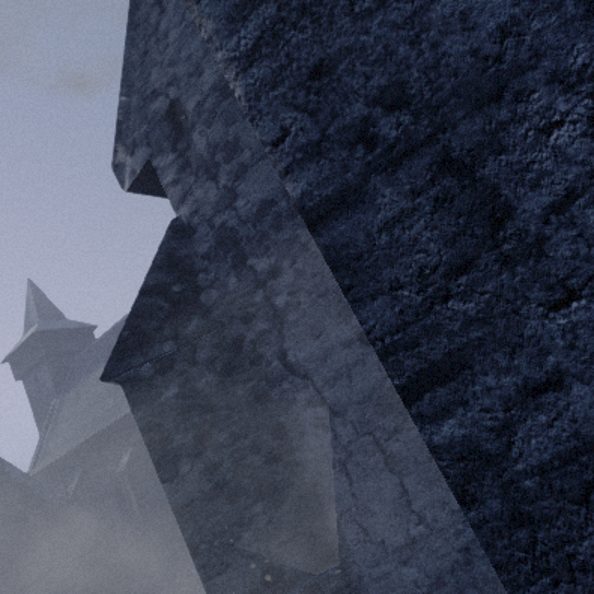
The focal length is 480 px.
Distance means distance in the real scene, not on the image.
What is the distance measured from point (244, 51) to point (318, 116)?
0.39 meters

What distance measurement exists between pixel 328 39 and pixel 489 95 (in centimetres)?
54

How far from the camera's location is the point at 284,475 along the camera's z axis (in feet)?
15.2

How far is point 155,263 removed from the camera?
506 cm

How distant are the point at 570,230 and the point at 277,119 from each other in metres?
0.96

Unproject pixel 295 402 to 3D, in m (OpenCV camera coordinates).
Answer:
(-0.02, 1.00, 4.61)

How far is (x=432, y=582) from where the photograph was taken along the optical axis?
158 inches

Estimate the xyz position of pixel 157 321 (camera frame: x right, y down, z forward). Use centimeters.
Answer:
(-144, 24, 495)

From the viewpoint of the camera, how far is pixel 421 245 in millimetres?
1376

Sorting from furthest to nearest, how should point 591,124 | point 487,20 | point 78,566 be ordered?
point 78,566
point 487,20
point 591,124

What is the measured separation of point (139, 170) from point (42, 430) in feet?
92.0

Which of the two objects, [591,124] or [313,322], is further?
[313,322]

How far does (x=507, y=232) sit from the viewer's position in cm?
126

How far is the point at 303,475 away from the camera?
15.1 feet

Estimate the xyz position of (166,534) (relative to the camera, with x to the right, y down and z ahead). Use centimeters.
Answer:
(-574, 1039, 2128)

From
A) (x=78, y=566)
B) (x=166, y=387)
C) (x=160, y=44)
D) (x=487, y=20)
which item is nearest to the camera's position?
(x=487, y=20)

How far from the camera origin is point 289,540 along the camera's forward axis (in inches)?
177

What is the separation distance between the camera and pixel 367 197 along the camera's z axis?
1453 mm

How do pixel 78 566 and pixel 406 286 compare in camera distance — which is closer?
pixel 406 286

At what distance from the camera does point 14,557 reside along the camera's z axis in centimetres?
1541

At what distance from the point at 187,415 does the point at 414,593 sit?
2546 millimetres

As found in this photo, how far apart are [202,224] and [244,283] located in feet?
2.70

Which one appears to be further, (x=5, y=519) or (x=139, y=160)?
(x=5, y=519)
